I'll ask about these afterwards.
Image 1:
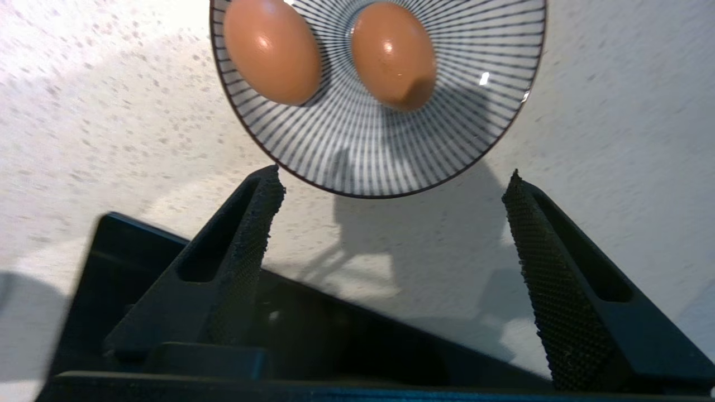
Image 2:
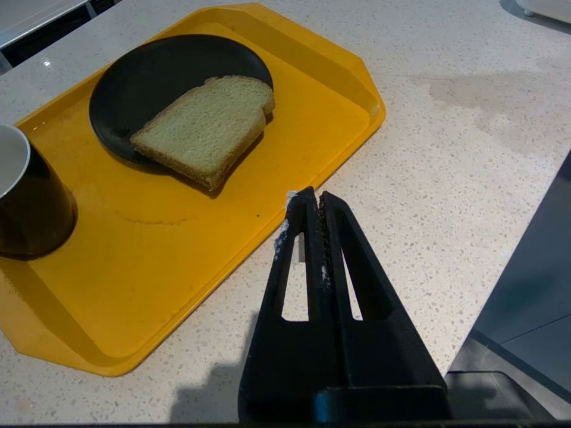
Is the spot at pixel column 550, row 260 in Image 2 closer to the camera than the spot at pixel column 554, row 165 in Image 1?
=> no
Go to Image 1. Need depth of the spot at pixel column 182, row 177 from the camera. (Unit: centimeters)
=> 24.3 cm
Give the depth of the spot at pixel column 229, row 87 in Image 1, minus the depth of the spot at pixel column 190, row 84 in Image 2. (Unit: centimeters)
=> -24.3 cm
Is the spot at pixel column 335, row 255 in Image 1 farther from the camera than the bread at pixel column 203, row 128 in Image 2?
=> no
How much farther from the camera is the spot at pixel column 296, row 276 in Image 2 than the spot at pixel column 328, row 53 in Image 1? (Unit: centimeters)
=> 11.5 cm
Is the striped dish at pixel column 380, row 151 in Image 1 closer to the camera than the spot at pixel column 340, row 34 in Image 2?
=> yes
